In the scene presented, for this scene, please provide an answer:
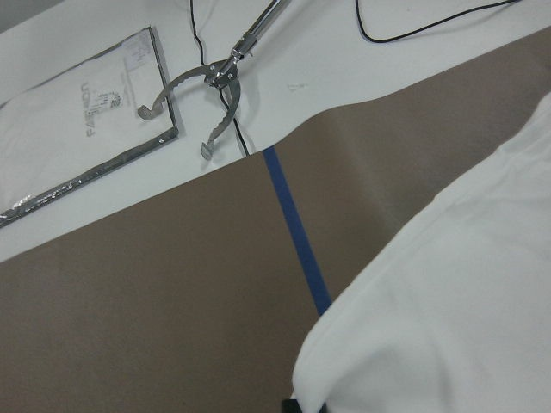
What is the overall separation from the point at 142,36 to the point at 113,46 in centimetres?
5.5

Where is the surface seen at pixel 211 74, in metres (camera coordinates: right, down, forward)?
(-0.083, -0.173, 0.515)

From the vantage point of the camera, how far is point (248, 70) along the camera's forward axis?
0.53m

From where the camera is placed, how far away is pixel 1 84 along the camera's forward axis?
719mm

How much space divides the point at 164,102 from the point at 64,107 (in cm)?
19.0

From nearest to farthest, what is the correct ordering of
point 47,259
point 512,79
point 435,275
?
1. point 435,275
2. point 512,79
3. point 47,259

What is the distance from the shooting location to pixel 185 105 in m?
0.53

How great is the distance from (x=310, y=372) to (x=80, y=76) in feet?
2.10

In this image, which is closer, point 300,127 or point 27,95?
point 300,127

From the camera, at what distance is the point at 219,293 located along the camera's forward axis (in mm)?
264

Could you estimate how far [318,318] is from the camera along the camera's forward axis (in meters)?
0.24

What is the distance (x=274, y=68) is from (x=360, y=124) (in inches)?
10.25

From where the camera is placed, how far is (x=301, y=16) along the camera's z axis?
0.55m

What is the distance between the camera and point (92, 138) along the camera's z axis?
21.93 inches

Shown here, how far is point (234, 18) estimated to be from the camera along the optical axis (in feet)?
1.98

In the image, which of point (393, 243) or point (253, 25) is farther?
point (253, 25)

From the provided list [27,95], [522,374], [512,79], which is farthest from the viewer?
[27,95]

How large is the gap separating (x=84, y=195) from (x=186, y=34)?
0.30 m

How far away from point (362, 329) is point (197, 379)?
0.352 ft

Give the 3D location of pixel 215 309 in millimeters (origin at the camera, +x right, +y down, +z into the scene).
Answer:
(-39, 65, 260)

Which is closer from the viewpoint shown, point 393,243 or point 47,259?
point 393,243

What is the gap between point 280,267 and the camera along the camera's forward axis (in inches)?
10.25

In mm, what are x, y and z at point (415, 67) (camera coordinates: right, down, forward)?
(157, -159, 450)
